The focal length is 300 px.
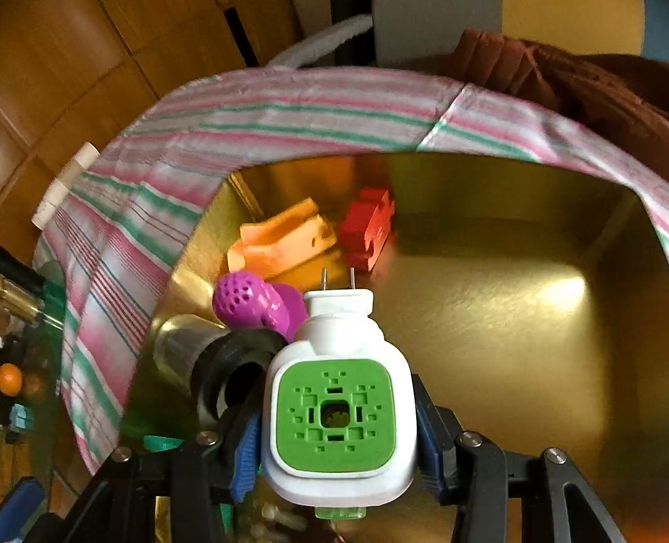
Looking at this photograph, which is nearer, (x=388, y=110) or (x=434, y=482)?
(x=434, y=482)

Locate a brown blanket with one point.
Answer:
(609, 91)

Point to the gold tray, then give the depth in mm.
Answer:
(511, 331), 143 mm

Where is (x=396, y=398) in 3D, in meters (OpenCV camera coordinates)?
(0.018, 0.037, 0.081)

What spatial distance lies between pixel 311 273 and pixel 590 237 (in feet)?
0.647

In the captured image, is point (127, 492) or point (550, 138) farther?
point (550, 138)

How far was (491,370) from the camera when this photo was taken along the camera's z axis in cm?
13.6

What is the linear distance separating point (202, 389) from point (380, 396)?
71mm

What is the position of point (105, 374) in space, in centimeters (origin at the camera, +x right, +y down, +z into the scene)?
(-19.9, 8.3, 19.3)

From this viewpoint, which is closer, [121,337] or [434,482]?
[434,482]

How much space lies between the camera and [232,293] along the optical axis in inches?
5.42

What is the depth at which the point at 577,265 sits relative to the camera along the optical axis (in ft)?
0.492

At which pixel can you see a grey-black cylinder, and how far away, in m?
(223,370), 0.108 m

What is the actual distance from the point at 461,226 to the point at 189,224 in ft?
0.766

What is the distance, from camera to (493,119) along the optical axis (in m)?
0.242

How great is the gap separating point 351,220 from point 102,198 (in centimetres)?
45.9

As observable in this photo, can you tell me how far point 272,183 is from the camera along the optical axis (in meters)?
0.193

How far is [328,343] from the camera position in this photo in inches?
3.75

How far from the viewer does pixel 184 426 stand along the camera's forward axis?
14.6cm

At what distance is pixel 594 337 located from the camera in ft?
0.411
